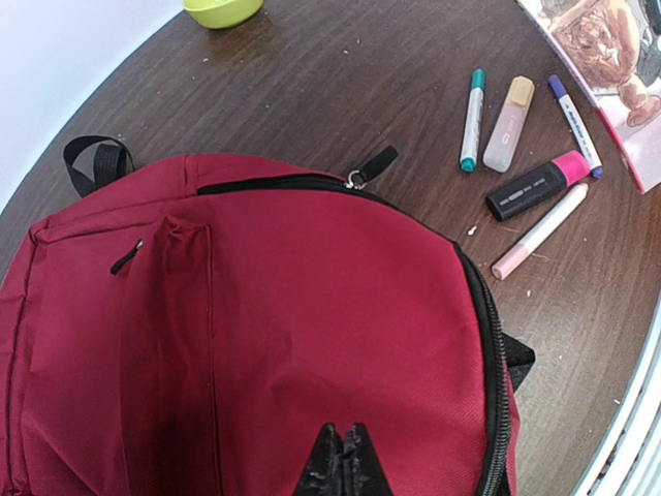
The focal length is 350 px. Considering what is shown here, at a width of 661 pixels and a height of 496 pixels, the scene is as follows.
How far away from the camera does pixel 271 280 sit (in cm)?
17.7

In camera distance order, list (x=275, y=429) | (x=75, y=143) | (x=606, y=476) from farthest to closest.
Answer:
(x=75, y=143) > (x=606, y=476) > (x=275, y=429)

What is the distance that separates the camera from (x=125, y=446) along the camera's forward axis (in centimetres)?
15.9

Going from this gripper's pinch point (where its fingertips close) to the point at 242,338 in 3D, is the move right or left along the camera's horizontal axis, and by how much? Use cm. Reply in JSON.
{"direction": "left", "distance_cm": 5.6}

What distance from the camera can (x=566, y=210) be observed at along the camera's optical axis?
0.240 m

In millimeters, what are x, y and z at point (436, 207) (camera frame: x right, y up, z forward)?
(75, 40, 262)

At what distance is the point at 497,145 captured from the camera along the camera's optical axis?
0.260 meters

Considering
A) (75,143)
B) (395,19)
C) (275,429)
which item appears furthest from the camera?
(395,19)

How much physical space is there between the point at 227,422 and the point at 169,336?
0.220 ft

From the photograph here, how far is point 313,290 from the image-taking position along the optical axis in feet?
0.537

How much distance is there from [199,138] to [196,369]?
223mm

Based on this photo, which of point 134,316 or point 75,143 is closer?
point 134,316

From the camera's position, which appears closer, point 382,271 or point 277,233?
point 382,271

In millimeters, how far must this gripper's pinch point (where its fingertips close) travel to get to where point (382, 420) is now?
39

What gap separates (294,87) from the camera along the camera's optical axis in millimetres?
319

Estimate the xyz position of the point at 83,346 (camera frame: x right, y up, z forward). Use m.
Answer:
(-0.200, -0.069, 0.215)

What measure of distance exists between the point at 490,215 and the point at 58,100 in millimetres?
571

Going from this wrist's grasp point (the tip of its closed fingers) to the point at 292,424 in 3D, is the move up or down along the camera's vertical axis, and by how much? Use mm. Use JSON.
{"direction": "down", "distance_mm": 24}

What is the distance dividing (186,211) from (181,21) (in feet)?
1.262

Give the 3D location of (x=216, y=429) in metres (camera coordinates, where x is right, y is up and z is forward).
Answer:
(-0.078, -0.108, 0.193)

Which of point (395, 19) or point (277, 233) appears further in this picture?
point (395, 19)

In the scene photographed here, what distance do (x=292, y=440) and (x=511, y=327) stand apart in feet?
0.558

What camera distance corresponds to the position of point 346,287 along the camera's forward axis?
159 millimetres

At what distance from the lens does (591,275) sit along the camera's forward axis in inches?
9.03

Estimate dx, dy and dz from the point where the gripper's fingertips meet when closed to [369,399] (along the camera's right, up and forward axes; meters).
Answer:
(0.011, -0.004, 0.039)

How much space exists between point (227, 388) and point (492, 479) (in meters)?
0.156

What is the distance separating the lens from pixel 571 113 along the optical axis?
0.267m
